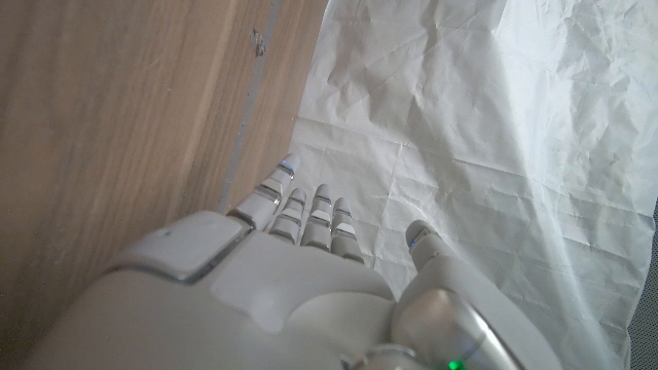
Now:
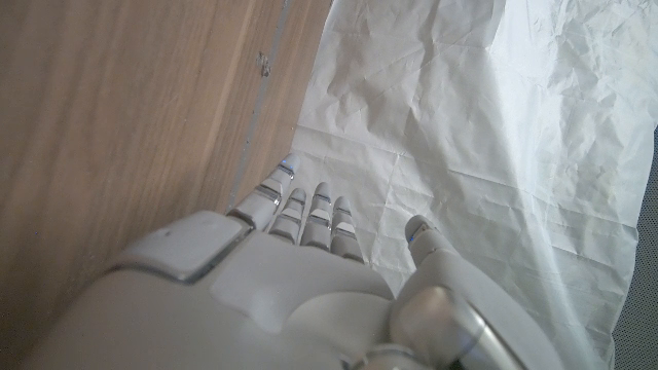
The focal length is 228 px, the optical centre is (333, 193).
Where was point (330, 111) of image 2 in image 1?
[331, 102]
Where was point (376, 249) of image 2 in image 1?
[380, 242]
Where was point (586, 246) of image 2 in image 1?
[599, 236]
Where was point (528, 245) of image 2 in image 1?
[539, 236]
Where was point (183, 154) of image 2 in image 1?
[169, 128]
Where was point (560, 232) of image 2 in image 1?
[572, 223]
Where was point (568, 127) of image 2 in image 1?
[578, 114]
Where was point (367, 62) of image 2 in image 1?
[368, 50]
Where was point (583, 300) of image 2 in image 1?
[597, 293]
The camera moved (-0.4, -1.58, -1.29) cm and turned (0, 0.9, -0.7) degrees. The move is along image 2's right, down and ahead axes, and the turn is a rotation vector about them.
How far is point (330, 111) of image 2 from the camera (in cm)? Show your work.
In image 1: (331, 102)
Lens distortion: small, but non-square pixels can throw off triangulation
Depth by eye ≈ 52.7 cm
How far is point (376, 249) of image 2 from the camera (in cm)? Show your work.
In image 1: (380, 242)
Lens distortion: small
Without the rotation = (380, 242) rotated by (0, -0.9, 0.7) degrees = (376, 242)
Parallax in y = 242 − 249 = -7 px, too small to triangulate
Depth by eye ≈ 50.7 cm
